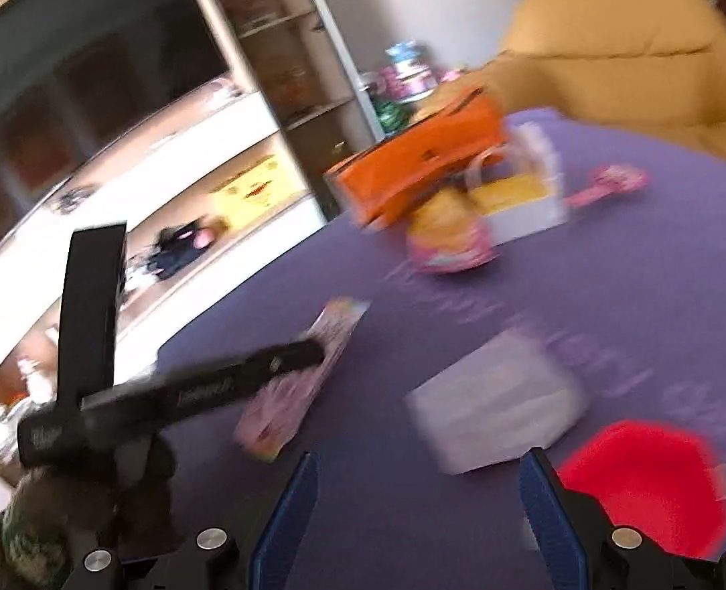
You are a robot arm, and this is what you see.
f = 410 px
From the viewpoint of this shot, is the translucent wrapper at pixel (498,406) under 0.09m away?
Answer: no
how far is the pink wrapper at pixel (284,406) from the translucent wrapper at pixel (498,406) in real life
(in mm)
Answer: roughly 132mm
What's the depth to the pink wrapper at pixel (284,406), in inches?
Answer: roughly 9.9in
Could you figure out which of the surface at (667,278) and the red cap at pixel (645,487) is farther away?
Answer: the surface at (667,278)
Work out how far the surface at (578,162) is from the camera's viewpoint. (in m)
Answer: roughly 0.370m
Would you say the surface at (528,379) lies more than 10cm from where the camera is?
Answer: yes
